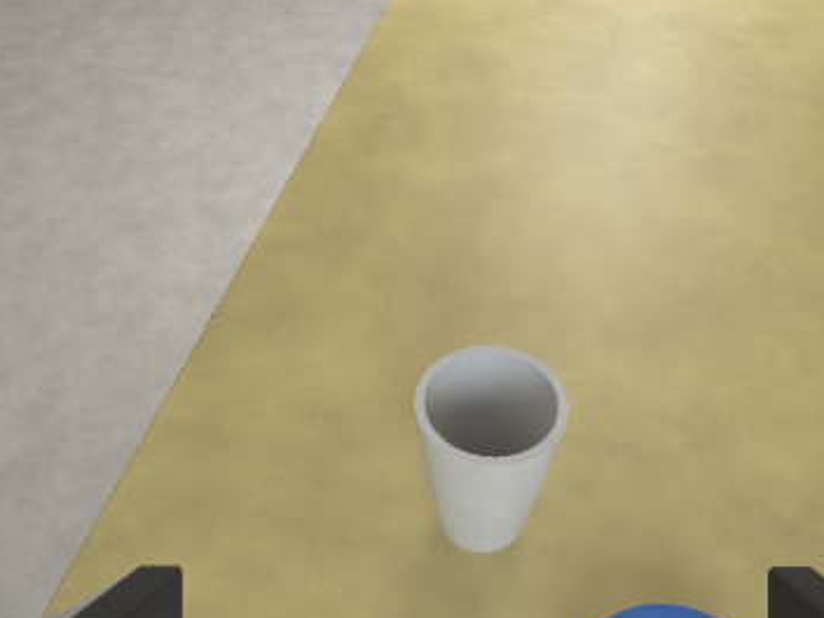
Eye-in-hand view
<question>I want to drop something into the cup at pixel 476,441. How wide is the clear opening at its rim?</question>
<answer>0.061 m</answer>
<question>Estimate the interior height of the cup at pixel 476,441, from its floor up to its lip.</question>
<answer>0.089 m</answer>
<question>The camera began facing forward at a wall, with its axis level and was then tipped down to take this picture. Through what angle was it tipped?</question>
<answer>45°</answer>
